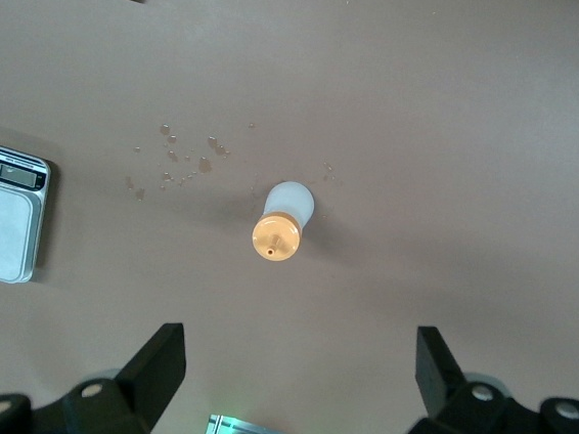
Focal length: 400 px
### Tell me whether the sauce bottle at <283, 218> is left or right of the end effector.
With the gripper as reference, the sauce bottle at <283, 218> sits to the left.

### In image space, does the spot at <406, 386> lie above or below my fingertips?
In the image, the spot at <406, 386> is below the fingertips.

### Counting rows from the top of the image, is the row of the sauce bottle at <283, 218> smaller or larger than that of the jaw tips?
The row number is smaller for the sauce bottle at <283, 218>.

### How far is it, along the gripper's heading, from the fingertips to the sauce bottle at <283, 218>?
The sauce bottle at <283, 218> lies ahead of the gripper tips, along the gripper axis, by 27.6 centimetres.

